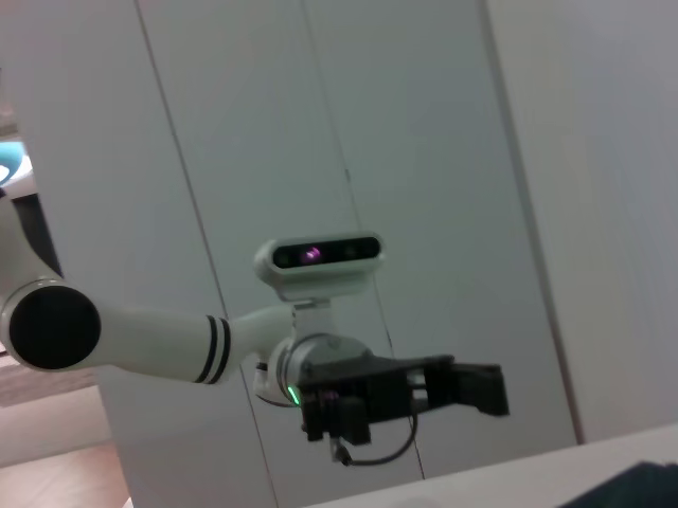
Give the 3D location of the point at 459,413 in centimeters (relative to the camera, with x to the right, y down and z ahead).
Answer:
(25.9, 36.1, 147.6)

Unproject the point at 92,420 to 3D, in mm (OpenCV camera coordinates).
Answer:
(-1234, 803, 3154)

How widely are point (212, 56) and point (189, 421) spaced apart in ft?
2.79

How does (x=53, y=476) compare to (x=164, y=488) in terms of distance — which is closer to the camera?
(x=164, y=488)

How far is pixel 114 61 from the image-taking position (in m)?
1.39

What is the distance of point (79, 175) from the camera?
1.43 meters

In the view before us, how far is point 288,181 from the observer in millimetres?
1417

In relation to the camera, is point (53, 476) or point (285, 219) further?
point (53, 476)

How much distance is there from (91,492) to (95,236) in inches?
59.39

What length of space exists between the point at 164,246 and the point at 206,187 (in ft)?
0.54

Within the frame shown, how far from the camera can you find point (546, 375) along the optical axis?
1437 mm

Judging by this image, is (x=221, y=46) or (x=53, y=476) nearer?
(x=221, y=46)

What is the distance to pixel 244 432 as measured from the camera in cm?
154.6

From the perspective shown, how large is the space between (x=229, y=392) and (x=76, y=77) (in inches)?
30.84

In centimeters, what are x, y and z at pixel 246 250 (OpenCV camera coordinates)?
(-22.5, -1.3, 144.4)

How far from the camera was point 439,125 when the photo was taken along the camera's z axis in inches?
54.11

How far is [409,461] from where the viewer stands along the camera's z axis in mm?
1515

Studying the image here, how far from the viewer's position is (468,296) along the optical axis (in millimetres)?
1432

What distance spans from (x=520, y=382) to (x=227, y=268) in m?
0.71

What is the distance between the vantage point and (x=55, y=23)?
4.546 feet

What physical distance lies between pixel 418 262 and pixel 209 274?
473 millimetres
